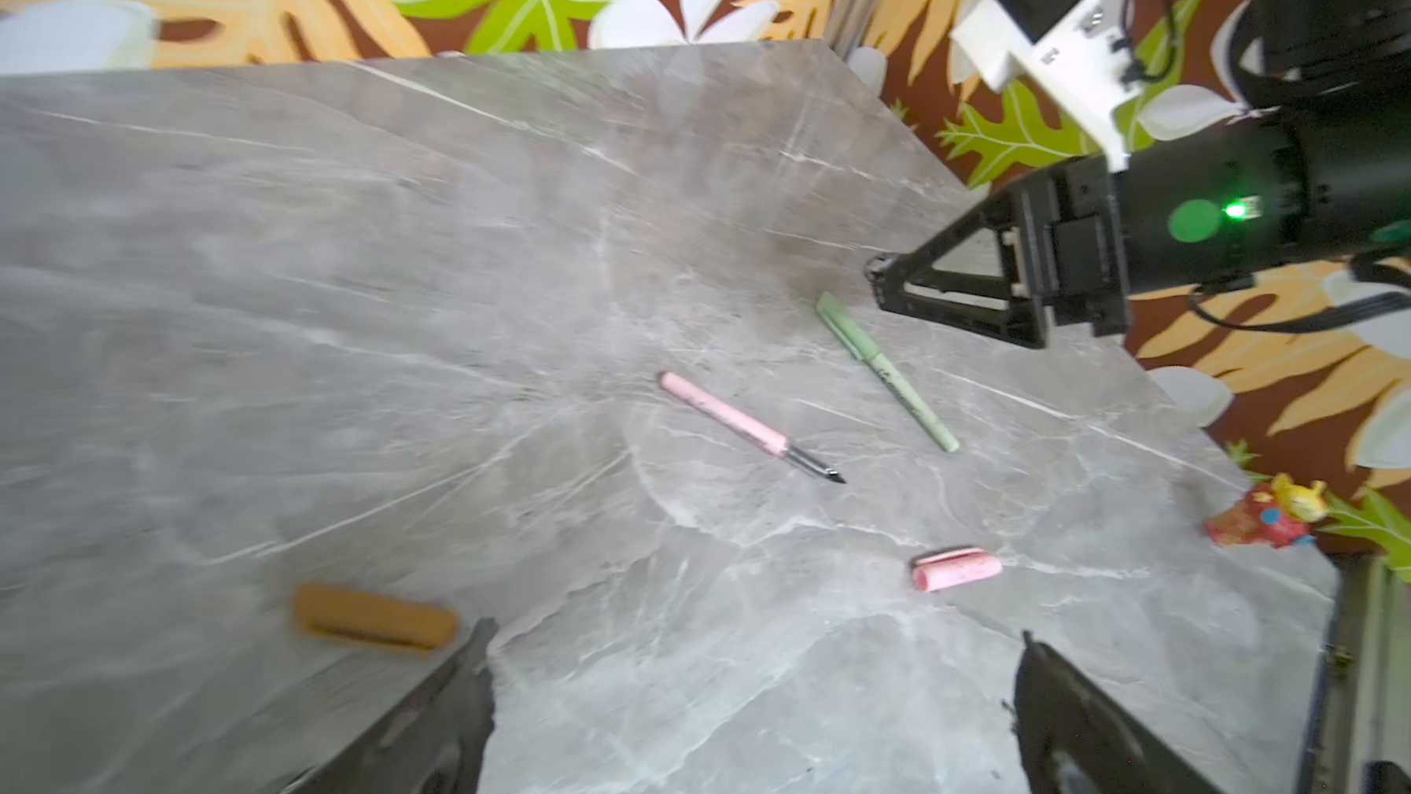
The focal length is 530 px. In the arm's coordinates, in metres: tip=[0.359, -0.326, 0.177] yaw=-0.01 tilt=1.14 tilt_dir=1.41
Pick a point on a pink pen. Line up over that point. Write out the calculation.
Pink pen: pixel (673, 385)
Where the gripper would land: (621, 755)
Offset right in the picture ≈ 0.005 m
Offset up in the picture ≈ 0.168 m
Picture right, in the arm's axes = (cos(yaw), sin(yaw)) = (cos(-0.01), sin(-0.01)) = (1.000, -0.010)
Picture up, in the arm's axes = (-sin(yaw), cos(yaw)) = (0.010, 1.000)
Move = offset right × picture right + offset up × picture up = 0.005 × (1.000, -0.010) + 0.168 × (0.010, 1.000) = (0.007, 0.168) m
New position = tip + move = (0.359, -0.326) + (0.007, 0.168) = (0.366, -0.158) m
Distance to move = √(0.007² + 0.168²) = 0.168 m
Lined up to begin with (within 0.02 m)? 0.168 ≥ 0.02, so no
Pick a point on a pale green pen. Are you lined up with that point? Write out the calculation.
Pale green pen: pixel (857, 341)
Where the gripper would land: (621, 755)
Offset right in the picture ≈ 0.133 m
Offset up in the picture ≈ 0.231 m
Picture right, in the arm's axes = (cos(yaw), sin(yaw)) = (cos(-0.01), sin(-0.01)) = (1.000, -0.010)
Picture up, in the arm's axes = (-sin(yaw), cos(yaw)) = (0.010, 1.000)
Move = offset right × picture right + offset up × picture up = 0.133 × (1.000, -0.010) + 0.231 × (0.010, 1.000) = (0.135, 0.230) m
New position = tip + move = (0.359, -0.326) + (0.135, 0.230) = (0.494, -0.096) m
Distance to move = √(0.135² + 0.230²) = 0.267 m
Lined up (within 0.02 m)? 0.267 ≥ 0.02, so no
